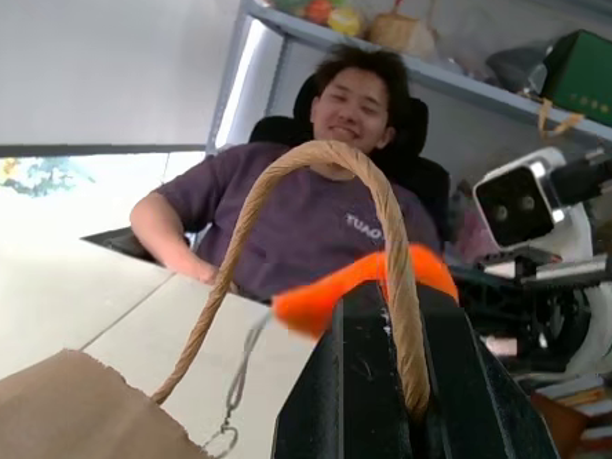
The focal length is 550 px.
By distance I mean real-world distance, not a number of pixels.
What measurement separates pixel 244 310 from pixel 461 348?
632mm

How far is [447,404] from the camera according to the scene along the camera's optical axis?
0.199 ft

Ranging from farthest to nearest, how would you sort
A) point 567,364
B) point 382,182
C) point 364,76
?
point 364,76 > point 567,364 > point 382,182

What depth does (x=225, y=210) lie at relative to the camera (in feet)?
3.208

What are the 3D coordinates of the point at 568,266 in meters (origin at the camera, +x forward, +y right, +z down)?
(0.260, 0.129, 0.018)

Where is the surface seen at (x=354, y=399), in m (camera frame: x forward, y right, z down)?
(0.062, 0.006, 0.020)

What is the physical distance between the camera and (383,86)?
974mm

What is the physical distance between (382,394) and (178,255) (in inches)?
34.48

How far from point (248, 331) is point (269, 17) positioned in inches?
41.55

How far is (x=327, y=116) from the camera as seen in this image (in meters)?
0.974

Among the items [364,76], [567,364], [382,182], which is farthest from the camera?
[364,76]

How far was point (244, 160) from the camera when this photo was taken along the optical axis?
0.999m

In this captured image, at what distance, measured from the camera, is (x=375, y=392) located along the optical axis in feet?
0.207

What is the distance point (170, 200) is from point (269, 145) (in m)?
0.205

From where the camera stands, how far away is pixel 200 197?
985mm

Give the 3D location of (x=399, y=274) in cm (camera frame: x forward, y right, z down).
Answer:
(7.6, 1.3, 0.6)

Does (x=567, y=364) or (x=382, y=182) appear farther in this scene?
(x=567, y=364)

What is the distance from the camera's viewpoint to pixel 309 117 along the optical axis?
3.382ft

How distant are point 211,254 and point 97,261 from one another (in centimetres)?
29.0

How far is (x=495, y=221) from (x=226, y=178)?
2.395ft

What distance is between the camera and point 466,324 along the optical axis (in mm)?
74

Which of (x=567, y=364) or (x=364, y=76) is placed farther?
(x=364, y=76)
